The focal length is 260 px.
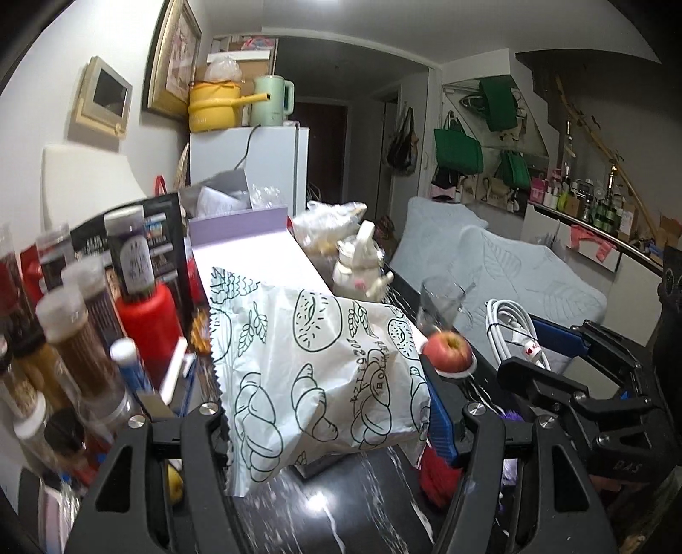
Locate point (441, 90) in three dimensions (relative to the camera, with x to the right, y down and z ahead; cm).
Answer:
(81.8, -159.7, 154.2)

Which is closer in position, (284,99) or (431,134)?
(284,99)

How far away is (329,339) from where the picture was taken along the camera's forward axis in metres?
0.084

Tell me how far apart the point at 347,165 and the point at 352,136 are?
47.2 centimetres

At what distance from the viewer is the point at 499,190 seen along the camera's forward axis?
2054mm

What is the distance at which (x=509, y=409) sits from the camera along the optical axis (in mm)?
333

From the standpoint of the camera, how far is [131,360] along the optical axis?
20.6 centimetres

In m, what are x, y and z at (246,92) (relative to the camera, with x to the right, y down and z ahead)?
(-0.407, -0.852, 0.850)

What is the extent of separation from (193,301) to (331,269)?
1.066 feet

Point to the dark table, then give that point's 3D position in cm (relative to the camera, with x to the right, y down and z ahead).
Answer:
[341,512], at (0.2, 24.4, 20.9)

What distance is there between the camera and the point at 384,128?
274.9cm

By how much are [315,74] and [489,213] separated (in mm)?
2301

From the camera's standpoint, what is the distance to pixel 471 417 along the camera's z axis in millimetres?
69

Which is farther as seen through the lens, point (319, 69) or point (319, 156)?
point (319, 156)

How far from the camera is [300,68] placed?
75.50 inches

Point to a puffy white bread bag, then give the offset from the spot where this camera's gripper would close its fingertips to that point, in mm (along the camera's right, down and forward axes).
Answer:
(324, 375), offset (-4, -9, -55)

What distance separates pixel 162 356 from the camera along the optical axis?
0.959 feet

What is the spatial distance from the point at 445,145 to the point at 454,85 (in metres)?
0.617

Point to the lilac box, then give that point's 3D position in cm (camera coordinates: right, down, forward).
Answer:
[256,243], at (-17.2, -9.3, 51.8)

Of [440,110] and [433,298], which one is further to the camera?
[440,110]
